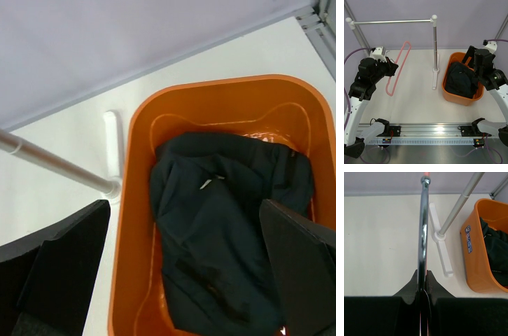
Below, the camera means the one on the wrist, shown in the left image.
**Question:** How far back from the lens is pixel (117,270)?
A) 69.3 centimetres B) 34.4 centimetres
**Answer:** B

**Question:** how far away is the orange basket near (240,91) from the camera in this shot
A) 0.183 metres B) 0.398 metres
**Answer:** B

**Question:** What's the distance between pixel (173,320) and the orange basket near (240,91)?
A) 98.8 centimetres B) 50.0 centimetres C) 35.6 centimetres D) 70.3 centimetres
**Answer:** C

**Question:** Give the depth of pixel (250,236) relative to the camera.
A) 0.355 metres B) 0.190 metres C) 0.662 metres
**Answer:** A

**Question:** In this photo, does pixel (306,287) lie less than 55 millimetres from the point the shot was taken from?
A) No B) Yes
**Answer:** A

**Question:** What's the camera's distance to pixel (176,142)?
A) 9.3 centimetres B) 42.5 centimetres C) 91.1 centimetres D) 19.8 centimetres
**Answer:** B

